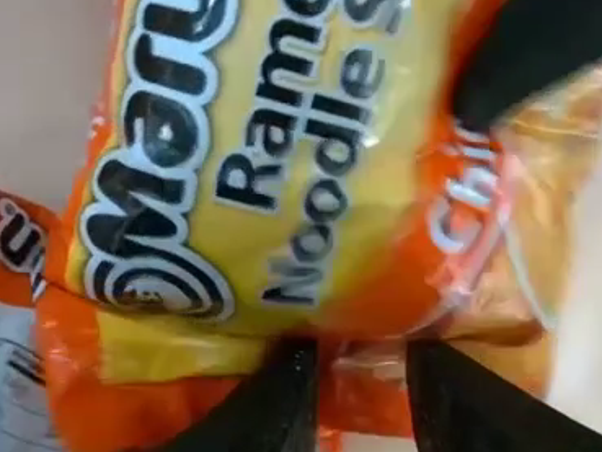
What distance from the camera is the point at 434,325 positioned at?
9.2 cm

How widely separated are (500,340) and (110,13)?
0.098 m

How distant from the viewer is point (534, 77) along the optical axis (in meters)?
0.082

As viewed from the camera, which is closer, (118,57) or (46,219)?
(118,57)

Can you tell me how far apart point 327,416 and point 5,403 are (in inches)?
2.29

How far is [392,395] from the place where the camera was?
0.335 feet

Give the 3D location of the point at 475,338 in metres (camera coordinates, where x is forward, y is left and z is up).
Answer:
(0.096, -0.032, -0.021)

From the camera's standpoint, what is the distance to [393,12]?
0.076m

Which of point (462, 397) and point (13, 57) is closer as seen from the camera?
point (462, 397)

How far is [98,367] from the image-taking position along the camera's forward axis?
87 millimetres

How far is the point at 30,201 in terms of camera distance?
0.097 m

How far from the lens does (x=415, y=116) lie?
81 millimetres

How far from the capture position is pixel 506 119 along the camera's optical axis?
0.090 meters

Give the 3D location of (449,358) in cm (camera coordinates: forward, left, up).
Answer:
(8.8, -2.5, -2.3)

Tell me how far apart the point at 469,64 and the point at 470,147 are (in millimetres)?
13

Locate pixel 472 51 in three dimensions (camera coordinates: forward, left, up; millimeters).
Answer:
(83, -27, 27)

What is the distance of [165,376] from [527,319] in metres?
0.065

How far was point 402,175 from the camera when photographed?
0.268 ft

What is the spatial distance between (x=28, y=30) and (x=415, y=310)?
86 millimetres

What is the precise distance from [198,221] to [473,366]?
5.0 cm

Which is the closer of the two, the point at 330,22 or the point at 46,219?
the point at 330,22
